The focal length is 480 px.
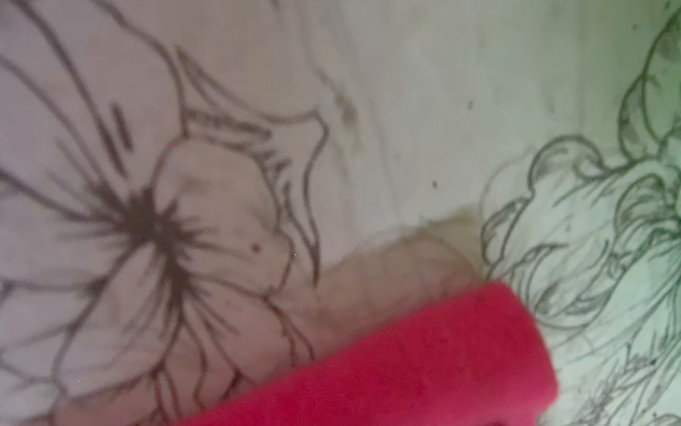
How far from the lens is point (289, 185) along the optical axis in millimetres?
71

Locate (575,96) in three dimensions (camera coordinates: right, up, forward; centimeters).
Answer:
(3.9, 1.8, 7.8)

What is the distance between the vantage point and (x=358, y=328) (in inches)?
3.14

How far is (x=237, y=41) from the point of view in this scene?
0.211ft

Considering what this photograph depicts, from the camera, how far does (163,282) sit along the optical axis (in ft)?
0.229

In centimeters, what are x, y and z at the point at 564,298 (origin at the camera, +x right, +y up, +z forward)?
(4.5, -1.6, 9.0)

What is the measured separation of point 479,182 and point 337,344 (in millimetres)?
34

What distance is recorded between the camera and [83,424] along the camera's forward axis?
0.073m

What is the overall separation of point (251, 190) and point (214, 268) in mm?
12

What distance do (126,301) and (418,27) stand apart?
52 mm

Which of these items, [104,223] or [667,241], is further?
[667,241]

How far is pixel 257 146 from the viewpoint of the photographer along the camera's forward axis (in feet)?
0.223

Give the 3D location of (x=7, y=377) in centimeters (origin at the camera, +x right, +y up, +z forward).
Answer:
(-4.2, -2.1, 6.8)

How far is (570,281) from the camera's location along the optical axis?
0.292 feet

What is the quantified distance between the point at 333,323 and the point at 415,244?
0.059 ft

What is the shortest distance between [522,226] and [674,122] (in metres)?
0.035

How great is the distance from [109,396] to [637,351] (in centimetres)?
10.6

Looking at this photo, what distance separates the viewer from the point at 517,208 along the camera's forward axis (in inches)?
3.19

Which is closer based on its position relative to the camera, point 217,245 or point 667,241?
point 217,245

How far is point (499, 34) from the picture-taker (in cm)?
7.2
